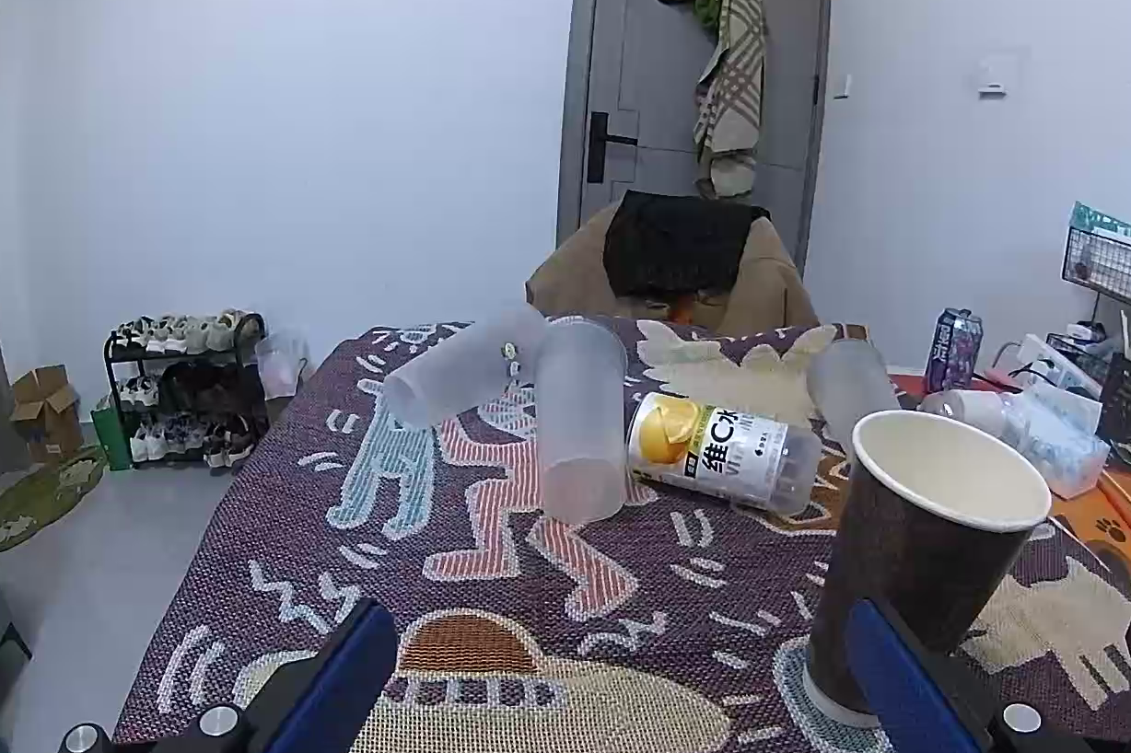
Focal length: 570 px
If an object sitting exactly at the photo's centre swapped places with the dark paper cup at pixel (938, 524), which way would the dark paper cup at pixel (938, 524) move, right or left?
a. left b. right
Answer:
a.
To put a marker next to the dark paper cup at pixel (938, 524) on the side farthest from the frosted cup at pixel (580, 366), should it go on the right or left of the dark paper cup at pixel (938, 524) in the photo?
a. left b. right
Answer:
b.
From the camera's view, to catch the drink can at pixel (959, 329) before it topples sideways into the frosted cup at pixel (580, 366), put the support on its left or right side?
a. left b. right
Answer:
a.
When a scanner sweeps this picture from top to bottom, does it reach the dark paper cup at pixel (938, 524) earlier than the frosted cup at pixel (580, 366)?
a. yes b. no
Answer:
b.
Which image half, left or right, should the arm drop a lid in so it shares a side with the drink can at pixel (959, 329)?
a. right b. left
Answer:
a.
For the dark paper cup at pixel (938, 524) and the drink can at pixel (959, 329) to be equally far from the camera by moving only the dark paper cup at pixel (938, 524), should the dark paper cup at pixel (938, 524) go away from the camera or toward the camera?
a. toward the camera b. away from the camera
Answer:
b.
